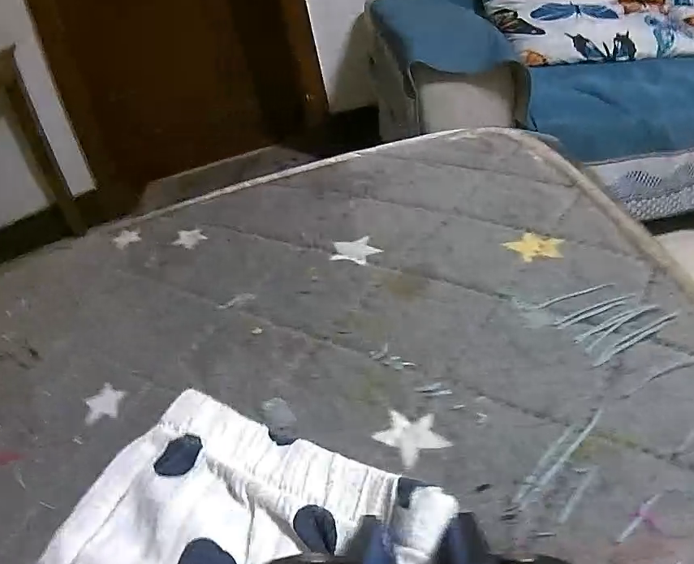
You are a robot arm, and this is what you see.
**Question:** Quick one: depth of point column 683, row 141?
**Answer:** 117 cm

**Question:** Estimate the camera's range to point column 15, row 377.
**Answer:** 28 cm

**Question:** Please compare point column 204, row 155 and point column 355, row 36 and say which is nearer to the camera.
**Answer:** Point column 355, row 36

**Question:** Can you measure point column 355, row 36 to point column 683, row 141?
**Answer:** 114 cm

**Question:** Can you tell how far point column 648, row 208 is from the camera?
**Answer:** 124 cm

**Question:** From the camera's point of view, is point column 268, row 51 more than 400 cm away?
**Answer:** No

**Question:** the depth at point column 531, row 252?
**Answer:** 26 cm

